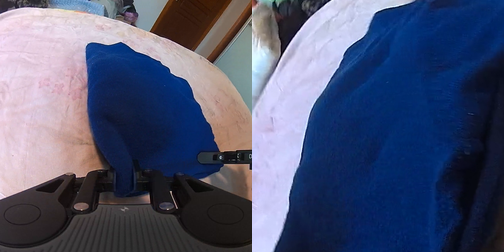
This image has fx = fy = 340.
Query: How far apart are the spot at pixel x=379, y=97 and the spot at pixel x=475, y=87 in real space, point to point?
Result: My estimate is 0.069 metres.
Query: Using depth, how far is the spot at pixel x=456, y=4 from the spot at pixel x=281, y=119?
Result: 0.357 metres
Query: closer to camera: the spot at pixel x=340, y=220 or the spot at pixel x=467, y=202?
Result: The spot at pixel x=467, y=202.
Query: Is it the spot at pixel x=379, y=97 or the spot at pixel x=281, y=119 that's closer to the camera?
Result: The spot at pixel x=379, y=97 is closest.
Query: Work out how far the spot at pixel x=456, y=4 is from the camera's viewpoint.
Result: Approximately 0.224 metres.
